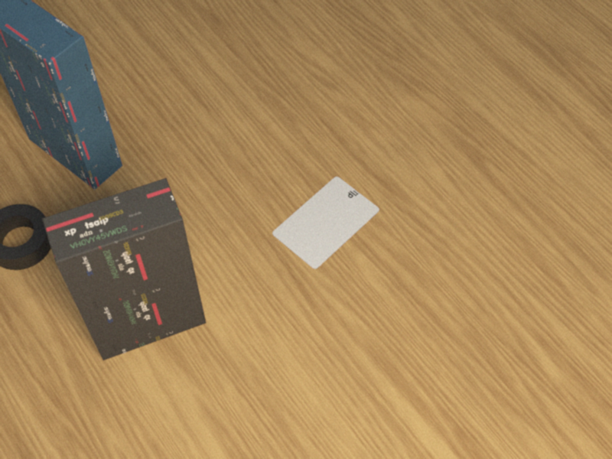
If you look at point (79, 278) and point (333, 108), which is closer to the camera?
point (79, 278)

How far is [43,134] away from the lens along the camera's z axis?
834 mm

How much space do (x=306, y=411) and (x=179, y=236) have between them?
7.33 inches

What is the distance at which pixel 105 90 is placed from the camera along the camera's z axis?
0.909 m

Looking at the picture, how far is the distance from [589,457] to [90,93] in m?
0.494

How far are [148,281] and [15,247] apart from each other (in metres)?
0.174

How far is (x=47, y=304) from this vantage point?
787mm

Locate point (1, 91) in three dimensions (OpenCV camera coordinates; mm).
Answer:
(-301, -136, 910)

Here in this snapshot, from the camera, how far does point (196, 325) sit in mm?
771

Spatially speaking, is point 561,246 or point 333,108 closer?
point 561,246

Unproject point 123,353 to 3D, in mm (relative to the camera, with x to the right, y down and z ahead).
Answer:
(-151, 102, 761)

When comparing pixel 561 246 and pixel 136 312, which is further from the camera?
pixel 561 246

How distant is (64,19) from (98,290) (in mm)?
407

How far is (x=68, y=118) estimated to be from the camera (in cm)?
75.8

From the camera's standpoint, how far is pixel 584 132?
34.58 inches

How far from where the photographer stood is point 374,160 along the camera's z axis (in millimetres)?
863

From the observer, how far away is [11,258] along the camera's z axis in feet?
2.587

